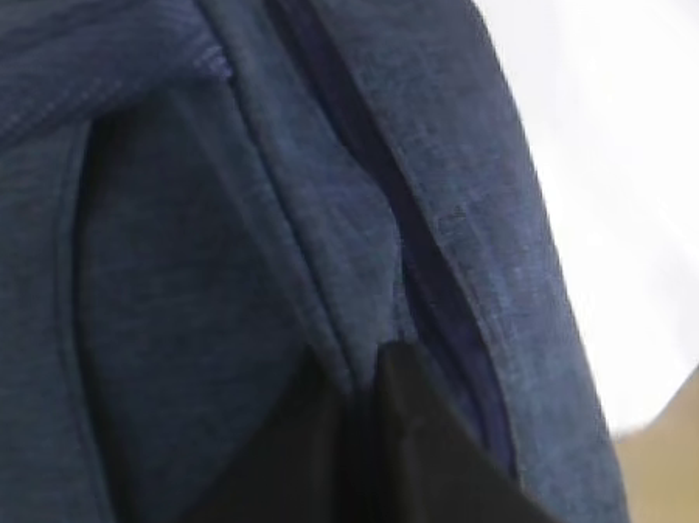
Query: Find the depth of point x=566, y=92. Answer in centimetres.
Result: 48.8 centimetres.
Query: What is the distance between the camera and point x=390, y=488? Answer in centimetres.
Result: 8.3 centimetres.
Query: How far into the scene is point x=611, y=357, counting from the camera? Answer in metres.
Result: 0.469 metres.
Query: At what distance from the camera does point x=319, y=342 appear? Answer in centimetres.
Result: 10.5 centimetres.
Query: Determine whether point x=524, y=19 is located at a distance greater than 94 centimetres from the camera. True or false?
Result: False.
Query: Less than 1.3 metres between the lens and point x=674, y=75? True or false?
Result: True.
